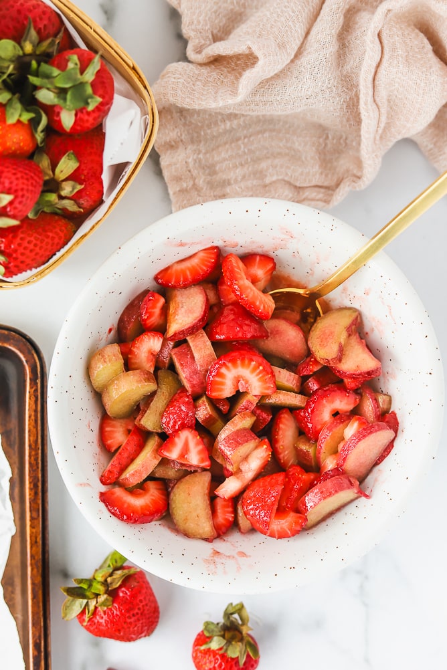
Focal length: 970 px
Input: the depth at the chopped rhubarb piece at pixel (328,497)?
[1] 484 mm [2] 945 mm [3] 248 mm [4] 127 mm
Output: 1
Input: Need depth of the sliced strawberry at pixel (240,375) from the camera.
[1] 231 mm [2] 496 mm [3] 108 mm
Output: 2
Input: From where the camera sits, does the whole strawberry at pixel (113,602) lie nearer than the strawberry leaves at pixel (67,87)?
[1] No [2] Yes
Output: 1
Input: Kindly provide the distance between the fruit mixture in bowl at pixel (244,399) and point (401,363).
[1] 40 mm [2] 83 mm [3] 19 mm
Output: 2
